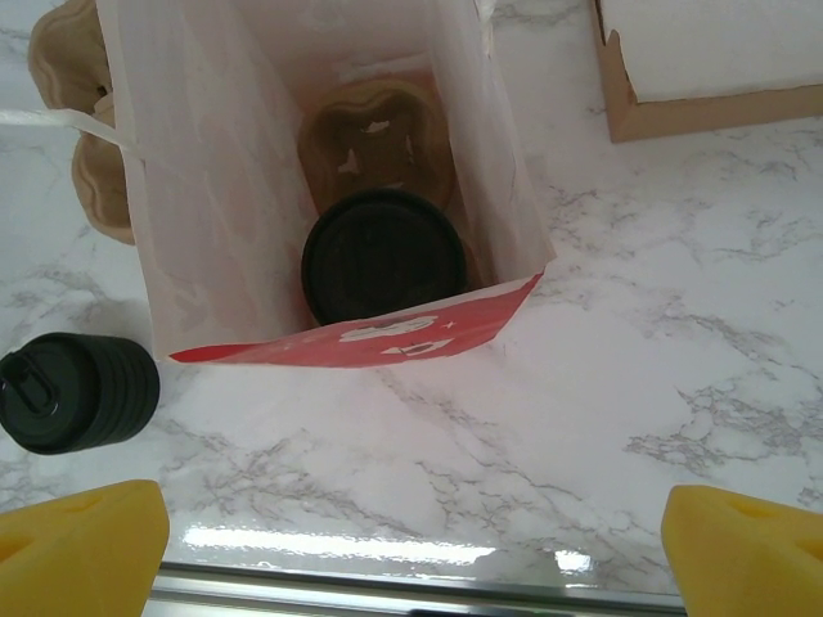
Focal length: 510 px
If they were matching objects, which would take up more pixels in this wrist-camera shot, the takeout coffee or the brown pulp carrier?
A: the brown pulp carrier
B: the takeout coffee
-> B
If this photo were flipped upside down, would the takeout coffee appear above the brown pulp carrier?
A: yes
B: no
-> A
